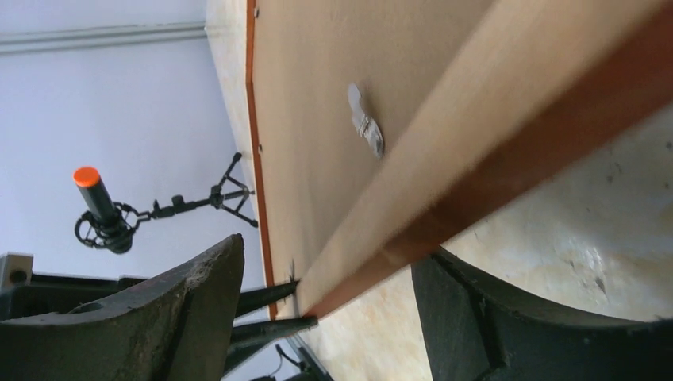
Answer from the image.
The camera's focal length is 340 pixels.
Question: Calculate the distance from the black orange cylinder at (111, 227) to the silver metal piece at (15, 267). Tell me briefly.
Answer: Looks like 0.546 metres.

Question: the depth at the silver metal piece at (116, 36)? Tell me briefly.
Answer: 0.755 metres from the camera.

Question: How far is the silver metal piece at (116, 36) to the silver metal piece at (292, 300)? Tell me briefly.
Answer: Around 0.837 metres.

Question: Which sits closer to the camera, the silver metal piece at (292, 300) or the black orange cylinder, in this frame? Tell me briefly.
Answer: The silver metal piece, it seems.

